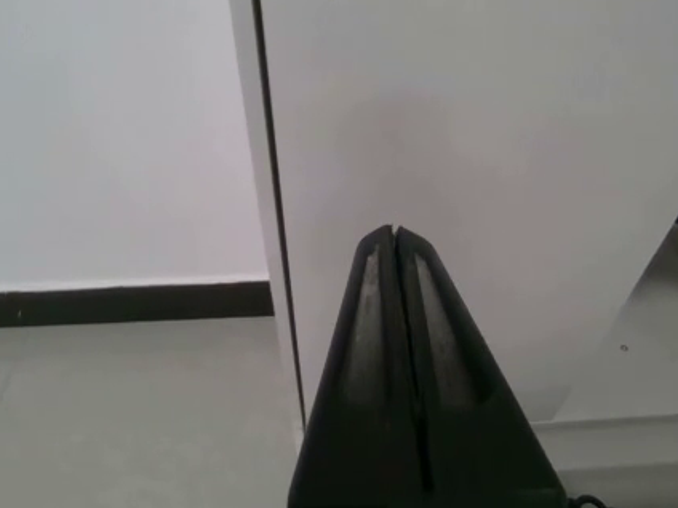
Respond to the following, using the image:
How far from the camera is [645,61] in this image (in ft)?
0.825

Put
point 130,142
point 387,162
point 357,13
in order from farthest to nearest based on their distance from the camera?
point 130,142 > point 387,162 > point 357,13

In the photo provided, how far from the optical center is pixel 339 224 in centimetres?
30.6

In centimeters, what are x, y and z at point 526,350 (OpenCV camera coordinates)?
(15.6, 8.0, 43.1)

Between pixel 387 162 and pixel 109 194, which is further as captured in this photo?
pixel 109 194

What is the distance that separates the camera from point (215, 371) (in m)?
0.767

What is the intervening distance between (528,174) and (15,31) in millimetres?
509

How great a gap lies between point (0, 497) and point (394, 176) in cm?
67.7

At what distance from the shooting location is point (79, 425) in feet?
2.339

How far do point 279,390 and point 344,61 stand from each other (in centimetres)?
59.1

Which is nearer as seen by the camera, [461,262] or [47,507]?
[461,262]

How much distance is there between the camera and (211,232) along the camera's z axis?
712 millimetres

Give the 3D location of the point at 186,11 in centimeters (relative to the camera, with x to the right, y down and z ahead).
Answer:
(-14.7, -23.4, 51.3)

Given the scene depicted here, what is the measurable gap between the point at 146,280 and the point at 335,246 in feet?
1.739

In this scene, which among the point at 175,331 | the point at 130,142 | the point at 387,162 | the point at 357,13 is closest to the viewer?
the point at 357,13

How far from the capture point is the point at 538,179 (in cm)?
29.9

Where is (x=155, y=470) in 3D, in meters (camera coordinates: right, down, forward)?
(-0.236, 0.279, 0.673)

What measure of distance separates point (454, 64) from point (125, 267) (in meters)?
0.629

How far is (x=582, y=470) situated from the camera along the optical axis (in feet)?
2.200

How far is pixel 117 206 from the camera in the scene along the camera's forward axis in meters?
0.674

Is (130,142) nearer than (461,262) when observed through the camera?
No

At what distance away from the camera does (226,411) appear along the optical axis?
0.725 meters

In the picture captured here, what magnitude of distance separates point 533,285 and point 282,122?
0.217 metres
